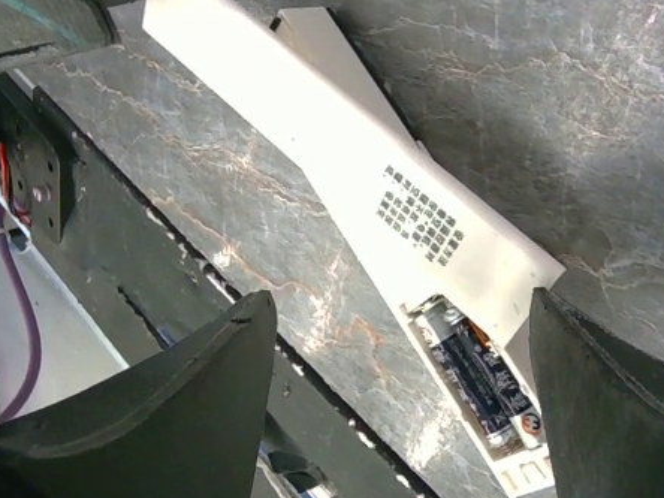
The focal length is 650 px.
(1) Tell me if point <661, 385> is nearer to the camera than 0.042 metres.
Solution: no
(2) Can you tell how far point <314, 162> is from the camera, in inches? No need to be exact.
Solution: Around 7 inches.
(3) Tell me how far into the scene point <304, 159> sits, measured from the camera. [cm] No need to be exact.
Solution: Its depth is about 18 centimetres.
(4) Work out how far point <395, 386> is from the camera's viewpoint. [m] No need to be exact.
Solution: 0.23 metres, roughly.
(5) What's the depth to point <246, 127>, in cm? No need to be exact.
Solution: Point <246, 127> sits about 25 centimetres away.
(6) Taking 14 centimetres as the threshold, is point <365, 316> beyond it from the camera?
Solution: yes
